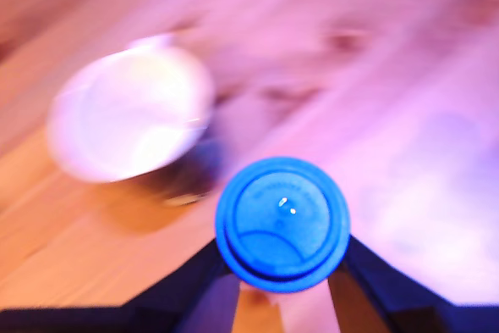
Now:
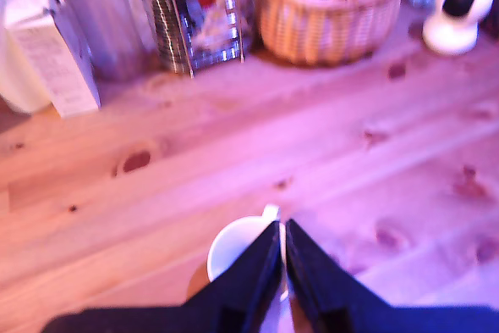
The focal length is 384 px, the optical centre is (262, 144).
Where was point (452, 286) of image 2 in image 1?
[442, 73]
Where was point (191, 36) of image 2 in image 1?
out of view
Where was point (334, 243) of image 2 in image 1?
[270, 72]
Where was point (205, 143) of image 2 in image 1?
[75, 8]
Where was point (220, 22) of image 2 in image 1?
out of view
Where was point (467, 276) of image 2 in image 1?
[461, 54]
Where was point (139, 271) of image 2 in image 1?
[19, 190]
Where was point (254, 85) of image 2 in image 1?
out of view
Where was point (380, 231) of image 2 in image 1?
[329, 38]
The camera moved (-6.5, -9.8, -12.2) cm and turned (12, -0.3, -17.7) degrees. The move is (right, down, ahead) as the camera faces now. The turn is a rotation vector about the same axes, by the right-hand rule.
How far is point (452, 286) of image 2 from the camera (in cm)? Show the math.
In image 1: (442, 73)
Lens distortion: small
With the camera's turn undone = (442, 73) rotated by (-12, 0.3, 17.7) degrees = (445, 211)
Disparity in y = 211 - 286 = -75 px
Pixels from centre = 211 - 144 = 67 px
Depth = (focal length * move down - pixels from centre * move ahead) / disparity = (384 * (-9.8) - 67 * (-12.2)) / (-75) = (-3763.2 - (-817.4)) / (-75) = -2945.8 / (-75) = 39.3 cm
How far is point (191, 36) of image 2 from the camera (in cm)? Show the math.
In image 1: out of view, so can't triangulate
Depth by eye: about 54.4 cm
